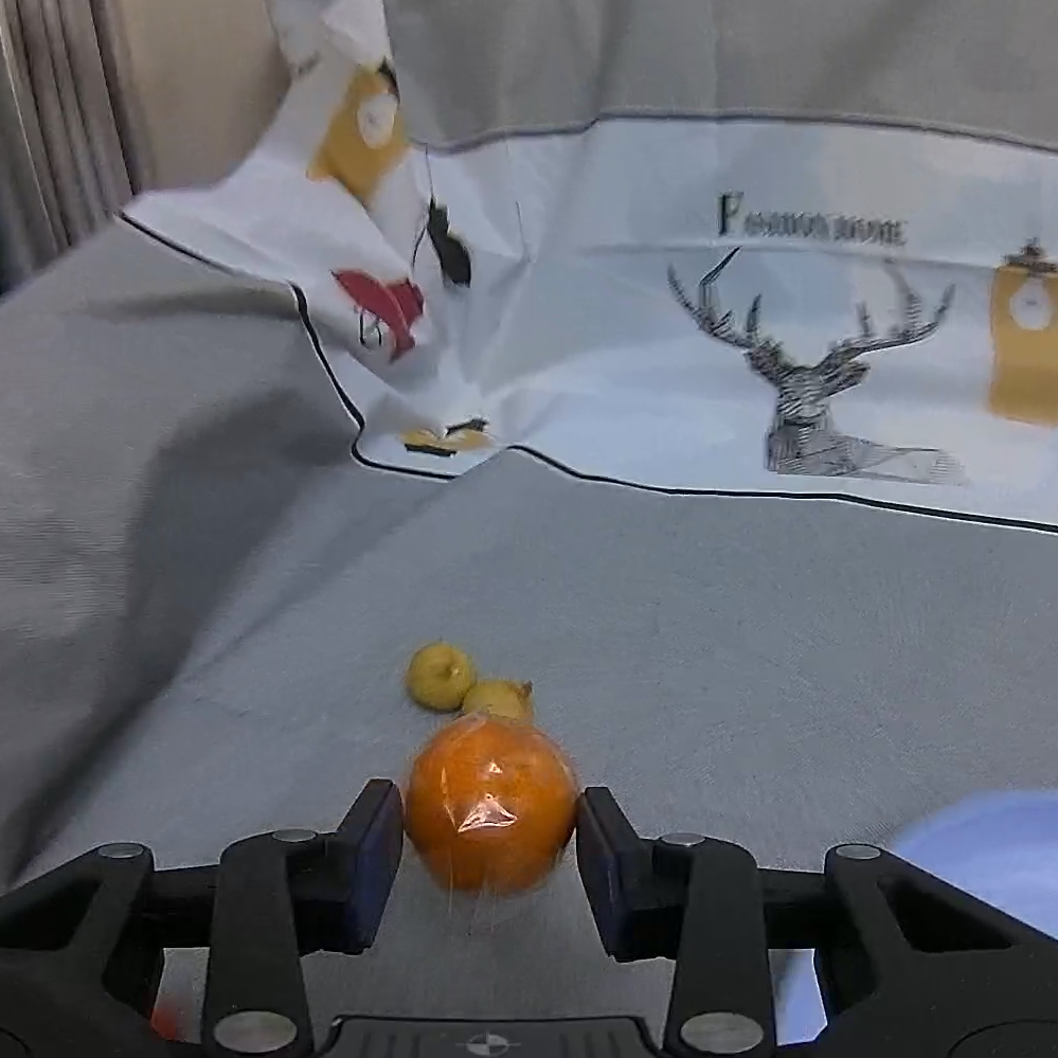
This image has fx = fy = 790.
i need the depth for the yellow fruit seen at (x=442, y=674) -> 30.6 centimetres.
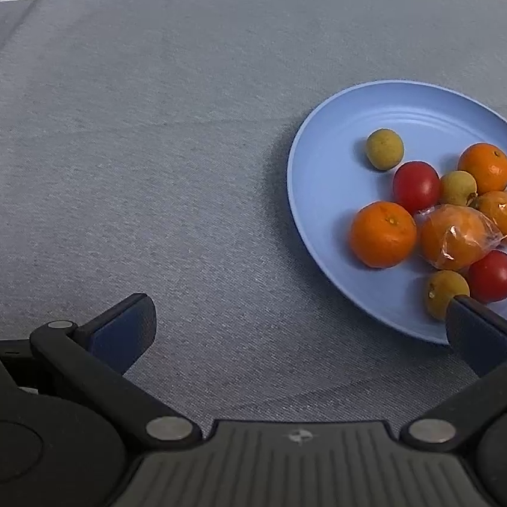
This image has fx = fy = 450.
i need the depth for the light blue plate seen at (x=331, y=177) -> 28.8 centimetres.
